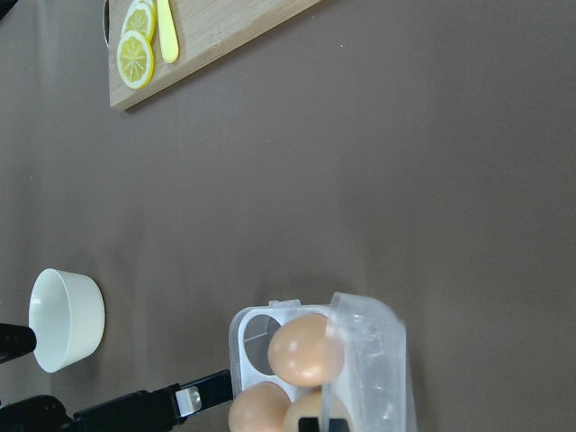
Q: I'd like the distance from the camera to the spot at pixel [299, 343].
A: About 24.7 cm
Q: What distance is the spot at pixel [445, 135] from the camera at?
A: About 25.6 cm
Q: Is the spot at pixel [519, 346] more distant from the camera than 10 cm? Answer yes or no.
A: Yes
Q: What's the camera's distance to the spot at pixel [457, 58]?
A: About 25.4 cm
Q: What's the camera's distance to the spot at pixel [522, 135]?
A: About 23.0 cm
Q: Please tell me the depth of the spot at pixel [535, 178] as seen from the camera.
A: About 22.5 cm
